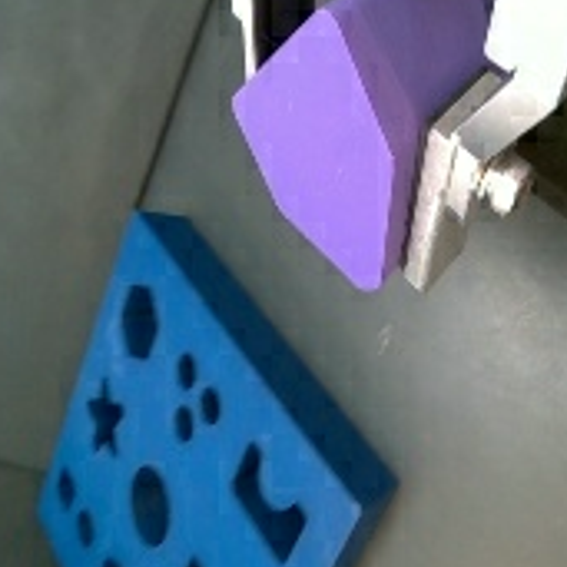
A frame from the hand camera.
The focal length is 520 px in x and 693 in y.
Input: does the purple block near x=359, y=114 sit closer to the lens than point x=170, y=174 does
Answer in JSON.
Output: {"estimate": true}
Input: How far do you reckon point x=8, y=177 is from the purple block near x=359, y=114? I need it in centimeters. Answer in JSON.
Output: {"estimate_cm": 40.3}
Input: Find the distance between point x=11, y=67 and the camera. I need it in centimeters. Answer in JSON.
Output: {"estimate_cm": 40.4}
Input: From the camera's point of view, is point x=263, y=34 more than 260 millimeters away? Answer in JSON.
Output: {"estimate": false}
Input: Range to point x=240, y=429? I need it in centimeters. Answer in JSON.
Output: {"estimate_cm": 32.0}
